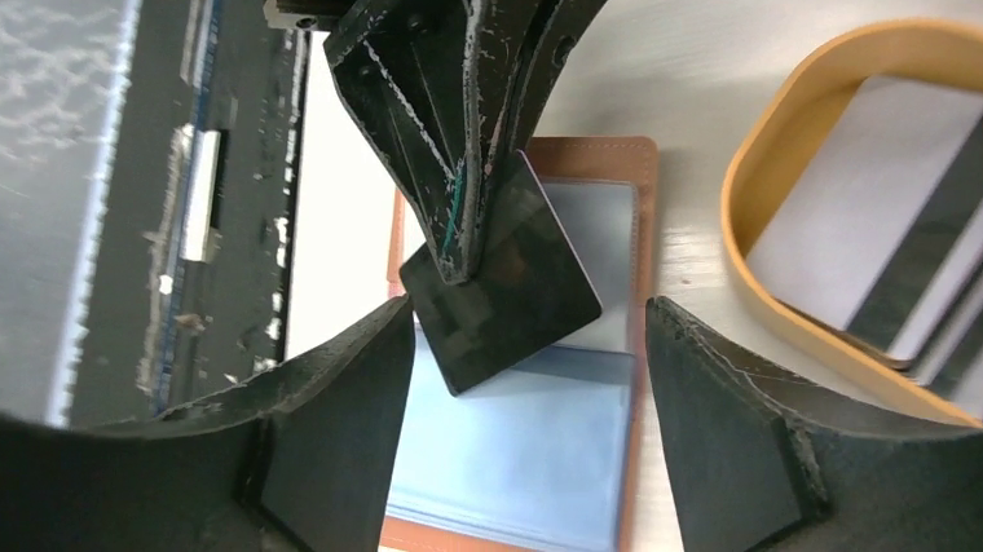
> How much does the wrist need to advance for the fingertips to be even with the dark card seen at <493, 318>?
Around 1.3 cm to go.
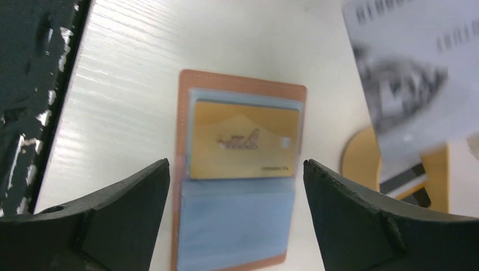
> How much does the wrist need to advance for the fingertips to be even with the gold card?
Around 3.5 cm to go.
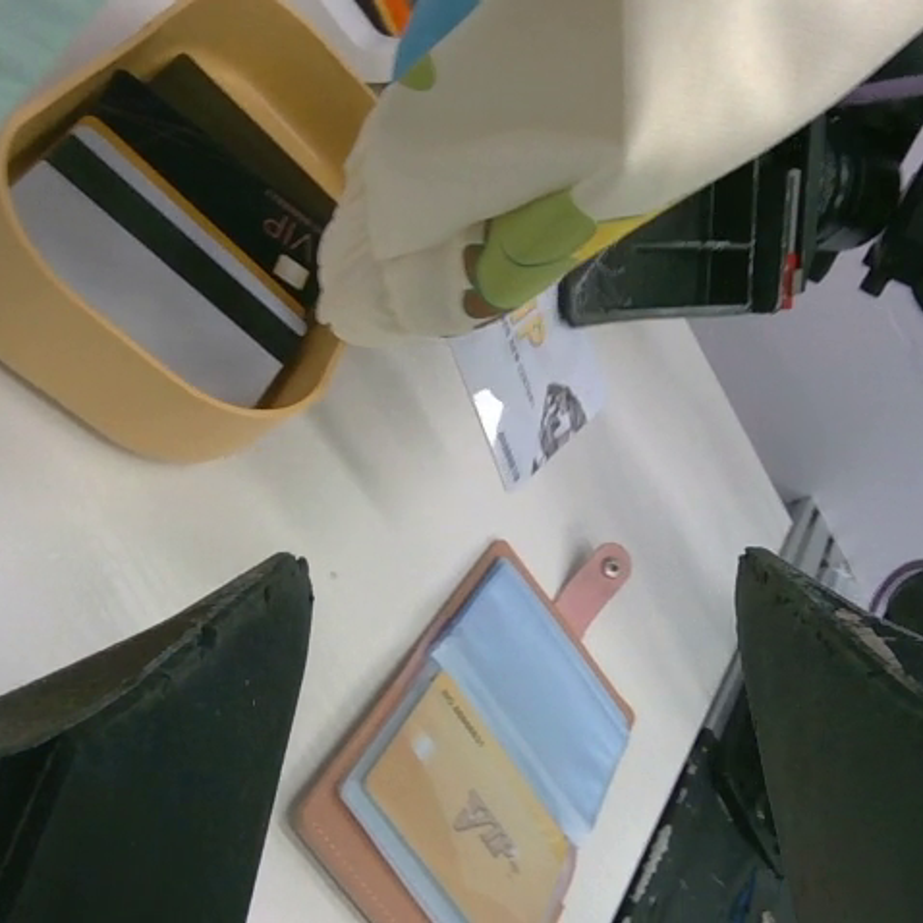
> How much does the wrist need to advance for the fingertips to be even with the gold card?
Around 1.0 cm to go.
